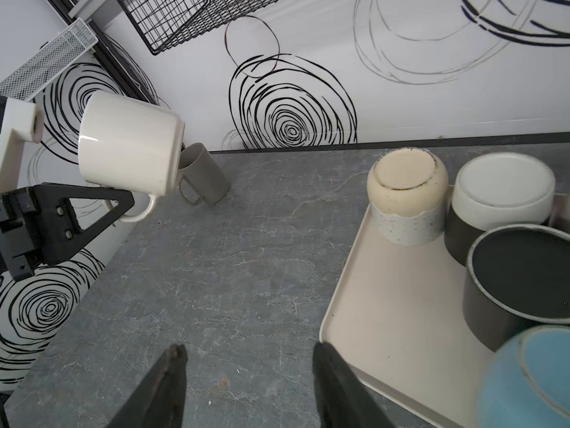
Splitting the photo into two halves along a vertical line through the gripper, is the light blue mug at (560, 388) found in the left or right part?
right
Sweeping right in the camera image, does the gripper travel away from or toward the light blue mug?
toward
